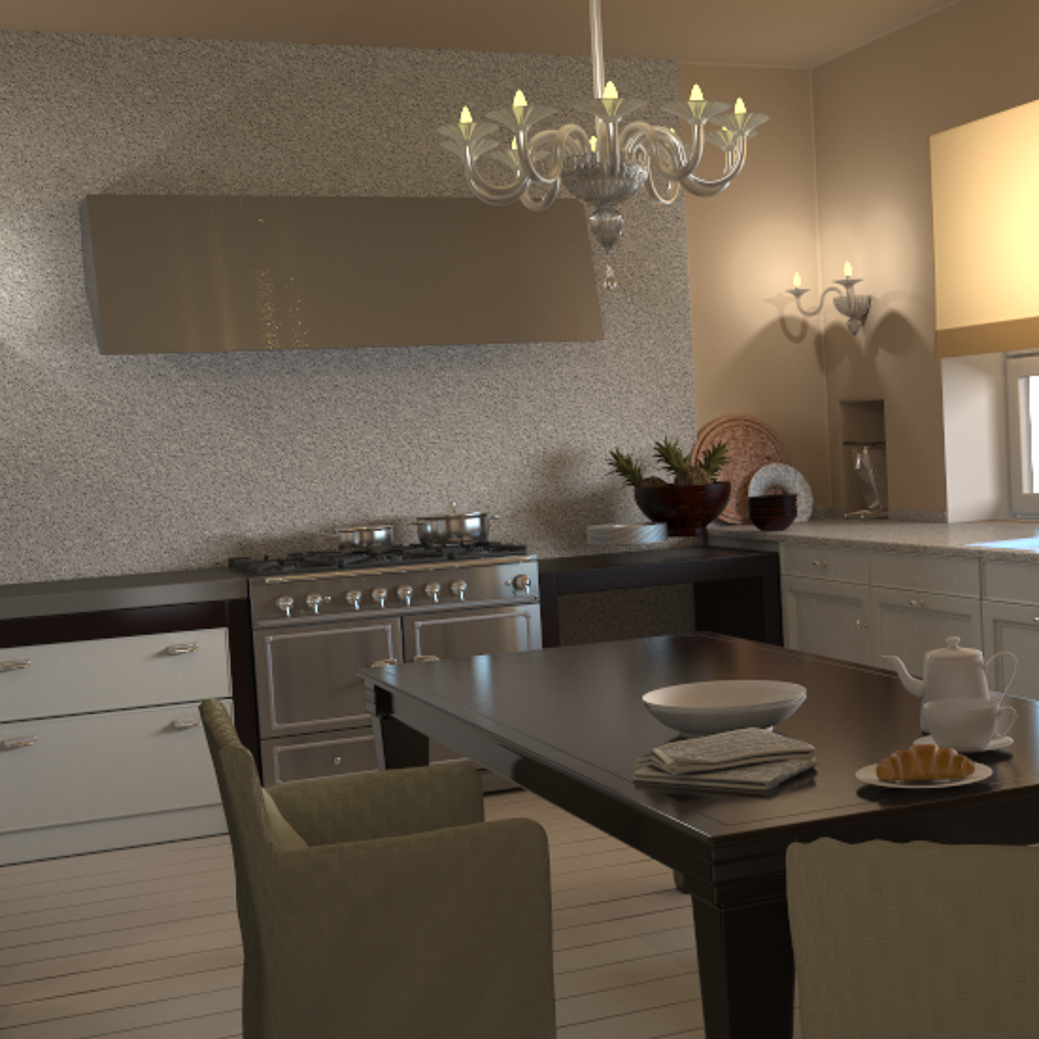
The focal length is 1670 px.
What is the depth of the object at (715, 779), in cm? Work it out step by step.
Edges: (633, 776), (813, 770)
Physical size ≈ 27.0 cm
Size in the image = √((813 - 633)² + (776 - 770)²) = 180 px
Depth = focal length · physical size / size in the image = 1670 · 27.0 / 180 = 250.5 cm
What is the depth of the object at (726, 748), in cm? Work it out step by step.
Edges: (638, 768), (803, 741)
Physical size ≈ 25.6 cm
Size in the image = √((803 - 638)² + (768 - 741)²) = 167 px
Depth = focal length · physical size / size in the image = 1670 · 25.6 / 167 = 256.0 cm
